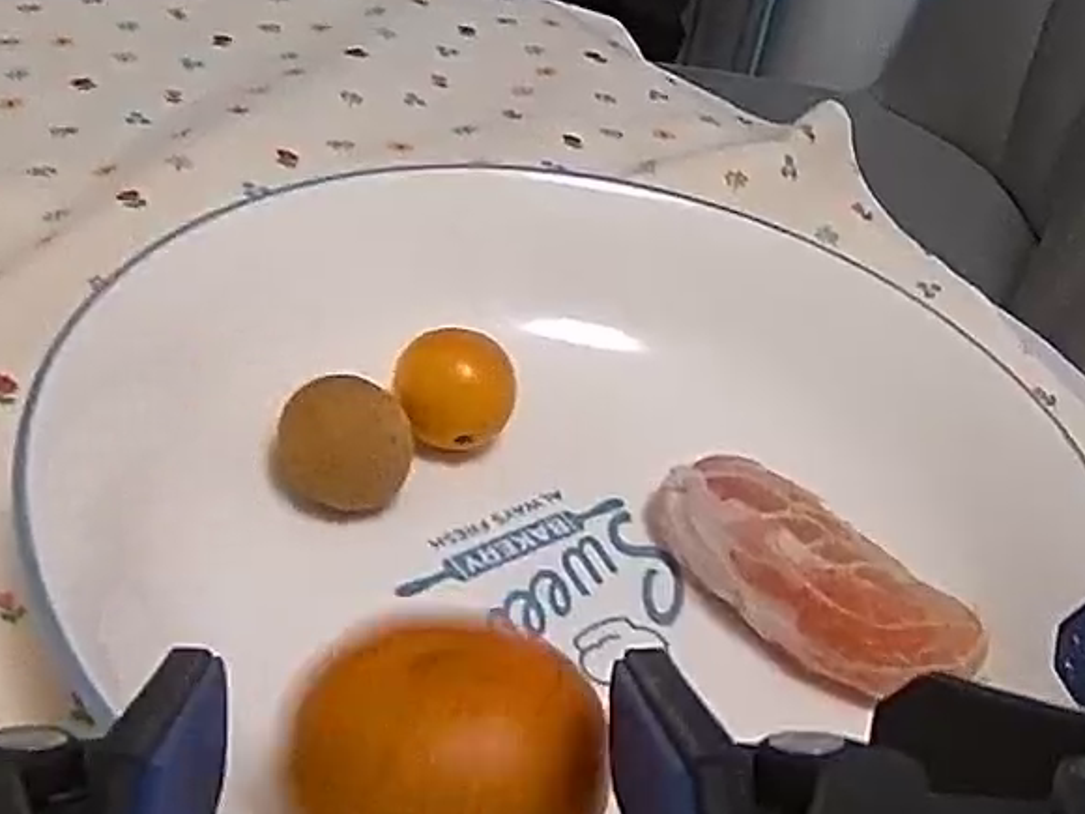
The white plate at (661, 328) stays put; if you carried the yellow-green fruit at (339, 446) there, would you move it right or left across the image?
Right
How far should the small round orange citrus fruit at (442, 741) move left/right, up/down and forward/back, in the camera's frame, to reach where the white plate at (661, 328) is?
52 mm right; 45 mm up; 175 mm forward
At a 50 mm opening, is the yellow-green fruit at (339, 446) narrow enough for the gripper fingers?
Yes
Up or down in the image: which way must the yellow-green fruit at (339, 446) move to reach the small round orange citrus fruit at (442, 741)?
Down
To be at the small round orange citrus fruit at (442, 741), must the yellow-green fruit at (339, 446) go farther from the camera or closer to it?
Closer
